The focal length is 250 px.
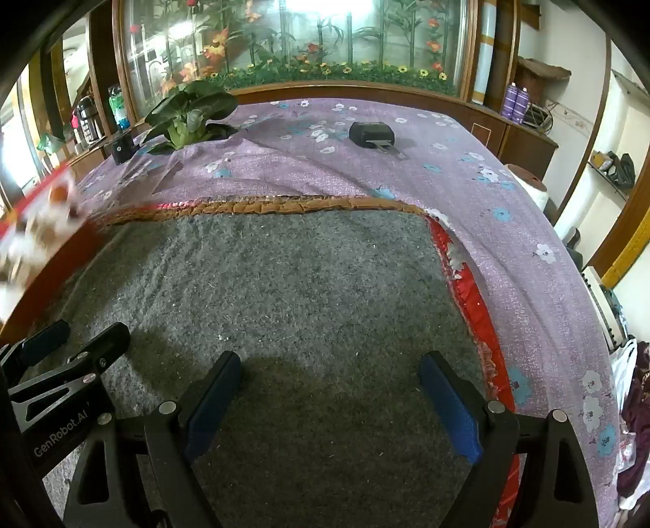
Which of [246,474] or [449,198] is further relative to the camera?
[449,198]

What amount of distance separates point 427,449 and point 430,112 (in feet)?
1.952

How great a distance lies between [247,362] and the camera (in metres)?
0.116

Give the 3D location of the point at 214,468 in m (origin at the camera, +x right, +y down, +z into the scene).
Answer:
(-0.051, 0.081, 0.083)

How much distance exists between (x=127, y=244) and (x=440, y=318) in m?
0.248

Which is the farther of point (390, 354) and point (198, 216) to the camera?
point (198, 216)

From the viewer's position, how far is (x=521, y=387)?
0.099 metres

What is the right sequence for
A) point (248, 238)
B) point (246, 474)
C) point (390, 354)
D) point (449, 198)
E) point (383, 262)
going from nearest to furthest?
point (246, 474)
point (390, 354)
point (383, 262)
point (248, 238)
point (449, 198)

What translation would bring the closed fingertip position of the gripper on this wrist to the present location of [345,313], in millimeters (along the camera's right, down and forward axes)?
(8, -23, 1)

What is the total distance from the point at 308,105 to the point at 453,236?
0.459m

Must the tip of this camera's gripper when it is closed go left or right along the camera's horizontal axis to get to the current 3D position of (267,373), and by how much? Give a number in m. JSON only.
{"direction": "left", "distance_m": 0.030}

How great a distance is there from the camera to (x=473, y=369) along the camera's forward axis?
0.108 metres

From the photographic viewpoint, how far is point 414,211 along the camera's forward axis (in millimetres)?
168

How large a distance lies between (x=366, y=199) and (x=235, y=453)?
0.589 ft

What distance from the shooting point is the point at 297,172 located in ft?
0.704

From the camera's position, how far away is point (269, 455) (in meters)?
0.089

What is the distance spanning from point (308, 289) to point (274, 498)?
0.110 metres

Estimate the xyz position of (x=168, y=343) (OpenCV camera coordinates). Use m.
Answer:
(-0.090, 0.031, 0.120)

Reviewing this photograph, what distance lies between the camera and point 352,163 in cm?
24.6

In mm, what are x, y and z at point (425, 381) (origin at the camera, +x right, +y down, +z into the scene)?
(44, 42, 102)

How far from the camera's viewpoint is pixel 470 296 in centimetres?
13.0

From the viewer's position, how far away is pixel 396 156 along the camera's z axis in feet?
0.858

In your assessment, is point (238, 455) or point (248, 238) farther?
point (248, 238)

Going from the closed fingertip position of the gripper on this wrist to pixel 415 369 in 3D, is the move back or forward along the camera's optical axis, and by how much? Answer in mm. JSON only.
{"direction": "back", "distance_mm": 18}

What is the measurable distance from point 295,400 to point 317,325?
40 millimetres

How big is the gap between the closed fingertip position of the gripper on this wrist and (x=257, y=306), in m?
0.048

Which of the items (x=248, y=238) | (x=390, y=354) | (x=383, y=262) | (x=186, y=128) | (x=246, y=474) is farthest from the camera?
(x=186, y=128)
